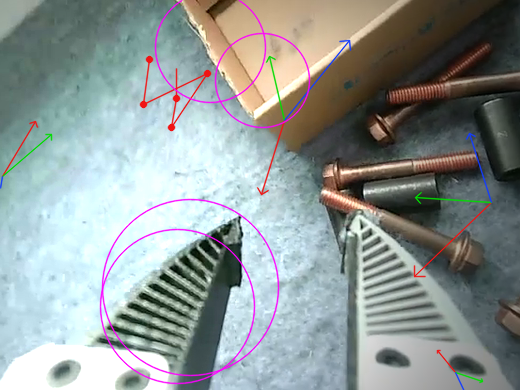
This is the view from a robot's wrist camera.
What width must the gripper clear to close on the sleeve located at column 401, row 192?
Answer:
1.5 cm
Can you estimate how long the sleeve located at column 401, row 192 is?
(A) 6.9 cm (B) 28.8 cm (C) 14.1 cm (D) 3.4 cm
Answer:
(D)
